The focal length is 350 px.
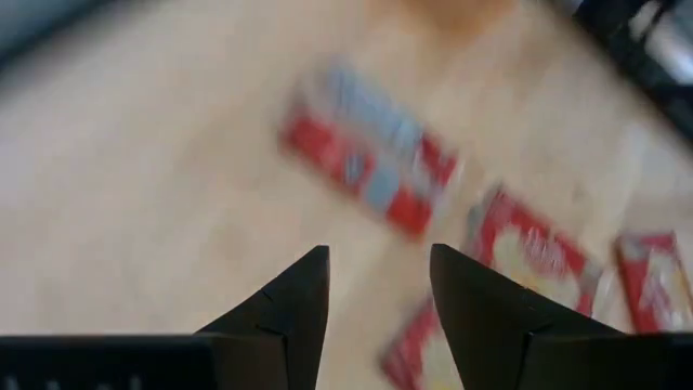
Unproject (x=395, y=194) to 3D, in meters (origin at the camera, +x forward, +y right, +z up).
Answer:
(0.324, 0.043, 0.004)

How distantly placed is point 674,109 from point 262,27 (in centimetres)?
56.9

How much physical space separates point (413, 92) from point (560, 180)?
20.7 cm

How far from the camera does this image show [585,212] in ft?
1.358

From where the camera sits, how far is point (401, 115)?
354mm

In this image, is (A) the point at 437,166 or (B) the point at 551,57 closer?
(A) the point at 437,166

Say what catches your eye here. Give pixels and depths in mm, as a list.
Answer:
- grey-side-up bag [368,168]: 319 mm

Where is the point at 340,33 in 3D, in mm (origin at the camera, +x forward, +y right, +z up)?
(359, -9, 170)

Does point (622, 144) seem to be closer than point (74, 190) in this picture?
No

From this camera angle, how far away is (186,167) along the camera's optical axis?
11.11 inches

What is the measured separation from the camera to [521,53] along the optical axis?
1.441ft

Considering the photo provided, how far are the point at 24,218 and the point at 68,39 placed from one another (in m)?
0.141

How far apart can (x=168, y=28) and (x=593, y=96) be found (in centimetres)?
51.4

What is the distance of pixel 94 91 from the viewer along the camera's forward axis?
0.893 ft

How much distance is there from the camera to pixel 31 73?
0.261 meters

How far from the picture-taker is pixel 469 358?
7.8cm

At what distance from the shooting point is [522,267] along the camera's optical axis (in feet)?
1.158

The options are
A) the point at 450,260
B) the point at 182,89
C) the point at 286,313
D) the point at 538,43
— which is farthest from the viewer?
the point at 538,43
